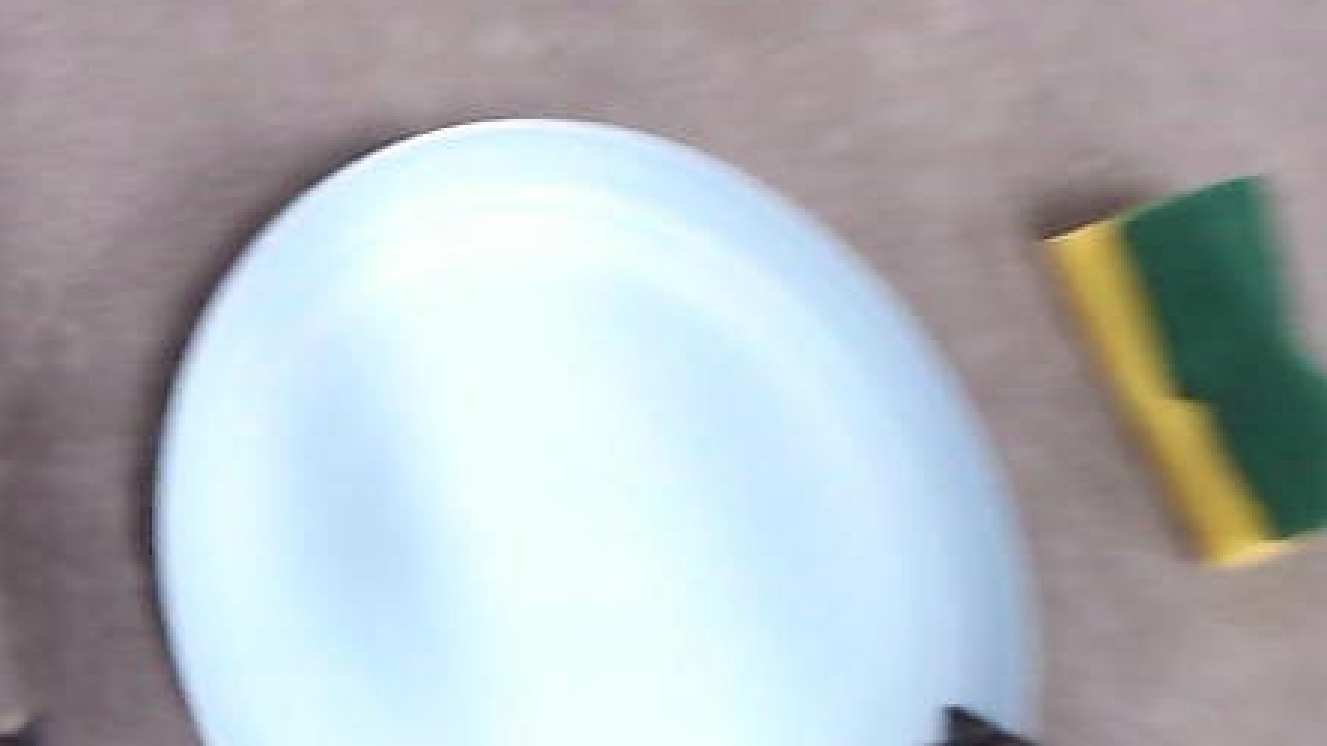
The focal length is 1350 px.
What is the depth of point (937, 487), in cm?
33.6
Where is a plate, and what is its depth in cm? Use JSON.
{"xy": [588, 592], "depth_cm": 30.5}
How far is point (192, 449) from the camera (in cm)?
27.0
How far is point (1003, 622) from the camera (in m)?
0.323
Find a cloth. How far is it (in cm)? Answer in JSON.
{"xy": [1236, 368], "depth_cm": 36.6}
